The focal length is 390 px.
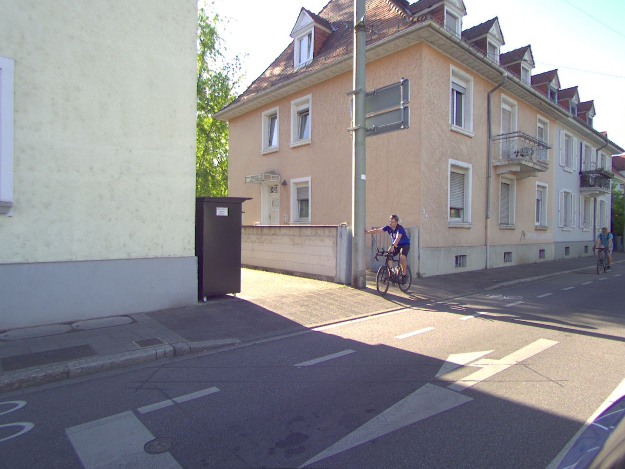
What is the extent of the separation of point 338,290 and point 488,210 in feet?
30.6

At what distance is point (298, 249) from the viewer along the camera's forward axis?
37.2 feet

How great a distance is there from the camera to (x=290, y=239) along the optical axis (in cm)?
1164

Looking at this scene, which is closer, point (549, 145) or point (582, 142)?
point (549, 145)

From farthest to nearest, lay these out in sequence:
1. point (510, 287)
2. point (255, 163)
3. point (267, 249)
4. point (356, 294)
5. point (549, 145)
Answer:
1. point (549, 145)
2. point (255, 163)
3. point (267, 249)
4. point (510, 287)
5. point (356, 294)

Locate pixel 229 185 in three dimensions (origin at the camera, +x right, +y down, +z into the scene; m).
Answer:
(-4.48, -2.54, 20.72)

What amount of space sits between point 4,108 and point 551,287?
1275 centimetres

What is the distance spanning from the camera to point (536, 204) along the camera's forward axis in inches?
745

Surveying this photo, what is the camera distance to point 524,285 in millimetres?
11524

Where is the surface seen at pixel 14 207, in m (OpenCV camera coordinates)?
(-4.19, -0.36, 5.23)

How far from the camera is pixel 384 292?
912 centimetres

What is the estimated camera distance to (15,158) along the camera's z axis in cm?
522

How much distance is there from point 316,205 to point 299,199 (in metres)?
1.50

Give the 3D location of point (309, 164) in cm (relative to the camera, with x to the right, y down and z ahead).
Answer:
(-12, -278, 1600)

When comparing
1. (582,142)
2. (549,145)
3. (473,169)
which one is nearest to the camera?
(473,169)

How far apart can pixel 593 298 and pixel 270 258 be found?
841 centimetres

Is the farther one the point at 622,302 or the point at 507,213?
the point at 507,213

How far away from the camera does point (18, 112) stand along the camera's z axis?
5248 mm

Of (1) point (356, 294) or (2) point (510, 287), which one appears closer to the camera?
(1) point (356, 294)

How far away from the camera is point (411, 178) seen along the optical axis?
41.2 feet

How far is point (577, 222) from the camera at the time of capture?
23.2 m

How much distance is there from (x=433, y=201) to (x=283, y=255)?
203 inches

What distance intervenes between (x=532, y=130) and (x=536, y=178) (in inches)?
84.6
